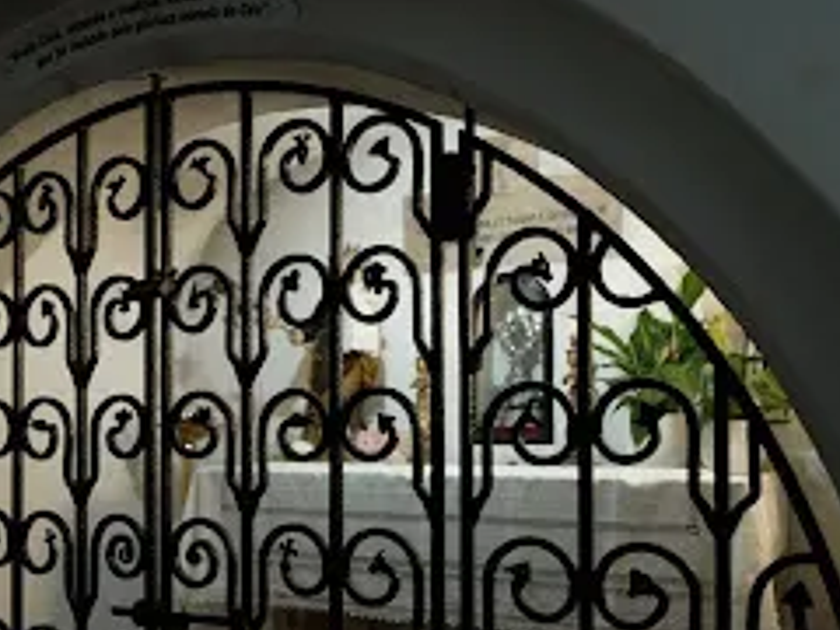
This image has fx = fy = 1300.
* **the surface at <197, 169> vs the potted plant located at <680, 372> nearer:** surface at <197, 169>
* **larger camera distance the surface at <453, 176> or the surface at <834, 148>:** surface at <453, 176>
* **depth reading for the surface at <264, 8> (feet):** 7
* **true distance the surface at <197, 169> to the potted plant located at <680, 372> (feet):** 4
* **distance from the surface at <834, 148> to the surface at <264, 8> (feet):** 3
